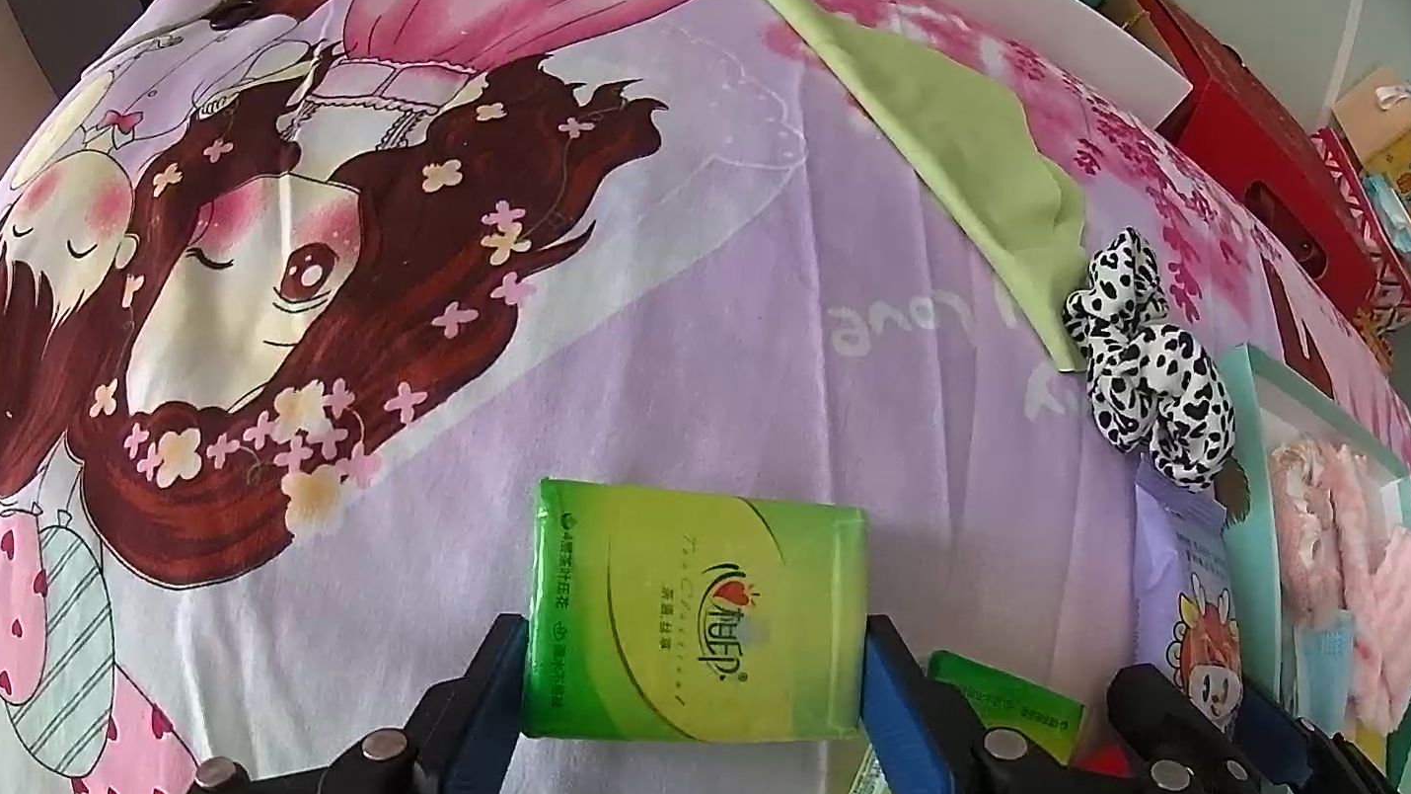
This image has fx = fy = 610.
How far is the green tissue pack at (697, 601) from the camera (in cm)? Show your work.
True size ~ 4.5 cm
Opposite edges: (690, 741), (704, 494)
Size in the image = sqrt((704 - 690)**2 + (741 - 494)**2) = 247 px
Depth = focal length * true size / size in the image = 610 * 4.5 / 247 = 11.1 cm
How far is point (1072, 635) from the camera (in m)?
0.141
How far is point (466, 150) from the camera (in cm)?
15.4
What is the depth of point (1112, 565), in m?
0.149
